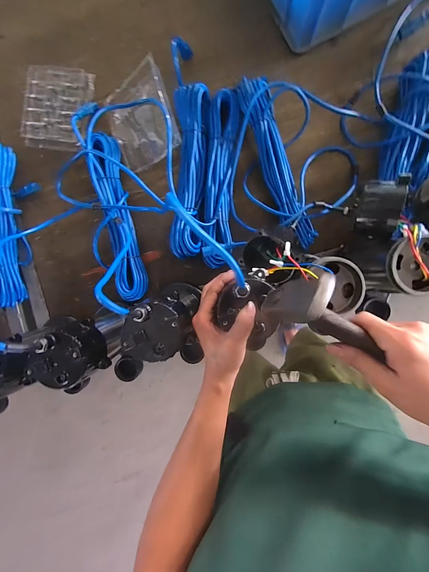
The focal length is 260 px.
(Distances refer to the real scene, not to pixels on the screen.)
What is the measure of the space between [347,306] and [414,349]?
0.564 feet

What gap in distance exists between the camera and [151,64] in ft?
1.617

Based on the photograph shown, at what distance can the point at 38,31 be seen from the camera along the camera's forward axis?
60.3cm

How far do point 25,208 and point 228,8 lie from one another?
0.635 metres

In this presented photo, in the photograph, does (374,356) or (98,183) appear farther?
(98,183)

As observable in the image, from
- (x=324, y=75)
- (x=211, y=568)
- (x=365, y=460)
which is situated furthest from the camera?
(x=324, y=75)

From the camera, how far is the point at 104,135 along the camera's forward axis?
0.550 meters

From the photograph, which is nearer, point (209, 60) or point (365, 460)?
point (365, 460)

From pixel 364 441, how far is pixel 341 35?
0.759m

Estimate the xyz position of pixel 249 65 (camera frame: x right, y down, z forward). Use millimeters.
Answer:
(73, -474, 573)

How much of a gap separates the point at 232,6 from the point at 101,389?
1.758 m

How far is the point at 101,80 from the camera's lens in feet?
1.904

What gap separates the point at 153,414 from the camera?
1.743 meters

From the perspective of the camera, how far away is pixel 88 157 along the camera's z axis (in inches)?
20.80

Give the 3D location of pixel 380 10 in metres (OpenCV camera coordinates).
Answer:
(0.337, -0.560, 0.551)

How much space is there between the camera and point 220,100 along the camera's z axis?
20.60 inches

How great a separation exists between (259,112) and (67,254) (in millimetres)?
506

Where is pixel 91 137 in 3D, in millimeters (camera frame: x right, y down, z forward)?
(-258, -308, 539)

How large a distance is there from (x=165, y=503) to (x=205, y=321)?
231mm

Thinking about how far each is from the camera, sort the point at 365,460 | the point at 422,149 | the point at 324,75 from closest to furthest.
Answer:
1. the point at 365,460
2. the point at 422,149
3. the point at 324,75

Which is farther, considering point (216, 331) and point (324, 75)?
point (324, 75)

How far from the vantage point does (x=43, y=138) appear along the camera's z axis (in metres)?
0.580

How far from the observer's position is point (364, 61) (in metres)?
0.549
